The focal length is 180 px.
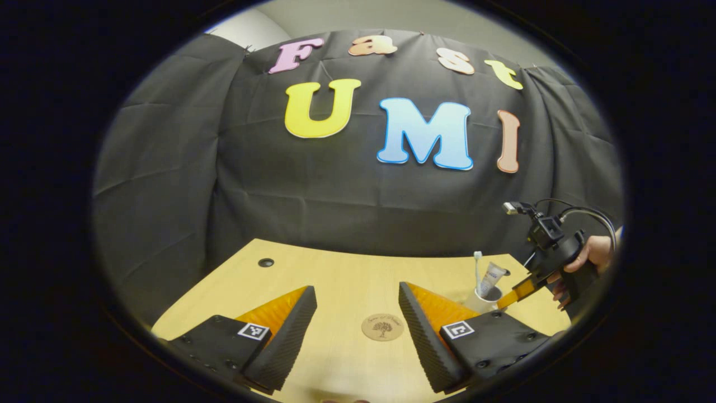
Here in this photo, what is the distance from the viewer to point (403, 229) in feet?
2.399

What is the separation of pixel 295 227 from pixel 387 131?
0.631 m

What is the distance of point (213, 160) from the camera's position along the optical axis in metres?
0.775

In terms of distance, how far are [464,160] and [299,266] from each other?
31.67 inches

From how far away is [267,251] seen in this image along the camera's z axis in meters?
0.657

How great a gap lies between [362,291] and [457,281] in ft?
1.141

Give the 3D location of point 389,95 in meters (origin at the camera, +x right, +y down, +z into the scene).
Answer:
(0.134, -0.541, 0.631)

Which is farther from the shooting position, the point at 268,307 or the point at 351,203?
the point at 351,203

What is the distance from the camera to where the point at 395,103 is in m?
0.633

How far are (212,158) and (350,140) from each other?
83.5 cm

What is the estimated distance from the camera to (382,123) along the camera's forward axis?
2.166ft

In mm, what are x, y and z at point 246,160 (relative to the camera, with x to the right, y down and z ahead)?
(-573, -259, 760)

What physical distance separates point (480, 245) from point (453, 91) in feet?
2.767

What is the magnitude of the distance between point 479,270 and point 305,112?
3.539 feet

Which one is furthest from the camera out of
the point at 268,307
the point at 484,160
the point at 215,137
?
the point at 215,137

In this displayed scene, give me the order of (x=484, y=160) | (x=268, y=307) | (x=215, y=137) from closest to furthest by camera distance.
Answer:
(x=268, y=307)
(x=484, y=160)
(x=215, y=137)

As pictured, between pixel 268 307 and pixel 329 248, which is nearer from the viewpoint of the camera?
pixel 268 307

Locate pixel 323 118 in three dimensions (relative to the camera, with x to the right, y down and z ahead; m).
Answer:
(-0.155, -0.438, 0.697)

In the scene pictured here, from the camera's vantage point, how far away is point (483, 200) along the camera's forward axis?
25.89 inches

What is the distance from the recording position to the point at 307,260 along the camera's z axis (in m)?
0.630

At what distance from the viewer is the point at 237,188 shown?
0.797 m

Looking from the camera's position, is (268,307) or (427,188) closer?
(268,307)

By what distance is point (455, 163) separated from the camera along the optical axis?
646 mm
